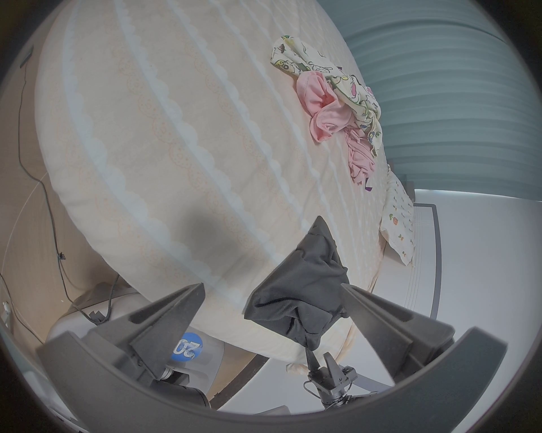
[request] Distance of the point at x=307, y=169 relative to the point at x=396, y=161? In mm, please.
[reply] 1667 millimetres
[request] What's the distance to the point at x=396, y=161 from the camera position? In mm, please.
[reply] 1198 millimetres
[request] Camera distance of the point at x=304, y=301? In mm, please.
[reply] 214 millimetres
